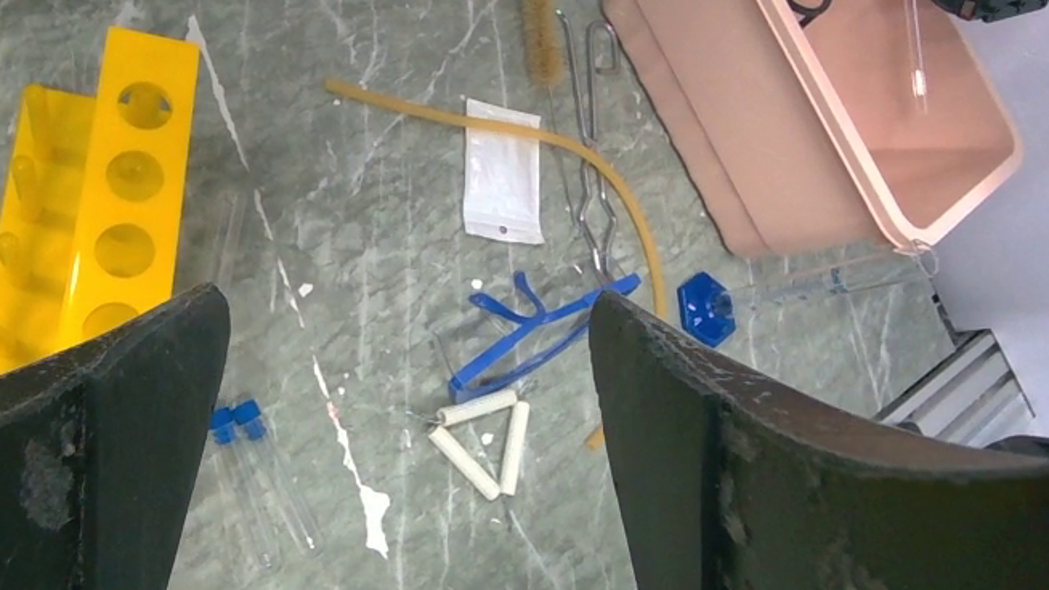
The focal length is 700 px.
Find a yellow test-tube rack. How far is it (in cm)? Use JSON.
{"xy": [89, 220], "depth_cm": 27.0}
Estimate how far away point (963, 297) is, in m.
0.701
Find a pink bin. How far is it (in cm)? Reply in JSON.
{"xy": [825, 169], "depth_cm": 44.4}
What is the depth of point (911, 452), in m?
0.065
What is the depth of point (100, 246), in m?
0.272
